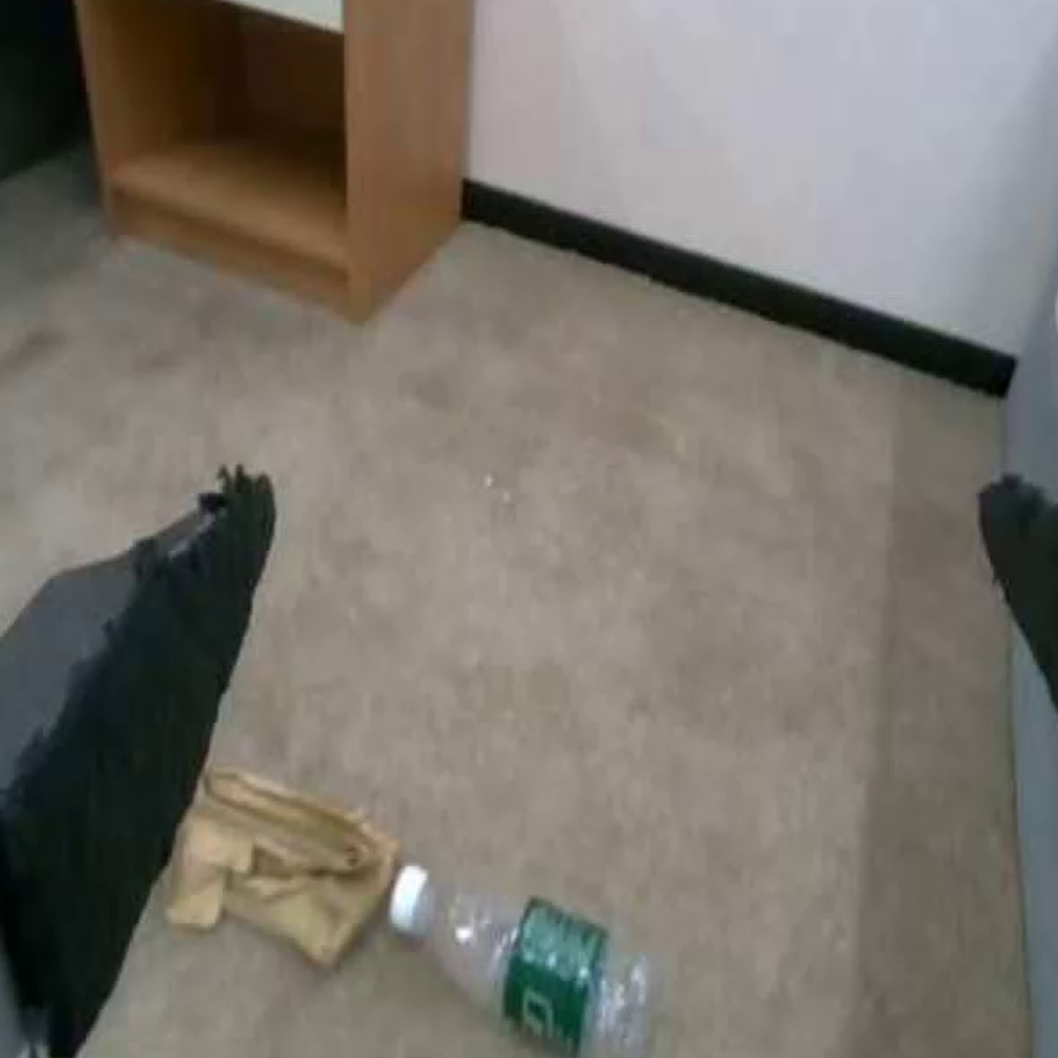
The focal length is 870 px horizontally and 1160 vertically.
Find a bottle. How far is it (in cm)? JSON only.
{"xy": [533, 962], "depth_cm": 54.5}
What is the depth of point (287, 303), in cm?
114.4
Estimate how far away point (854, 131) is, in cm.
114.1
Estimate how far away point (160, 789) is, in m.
0.095
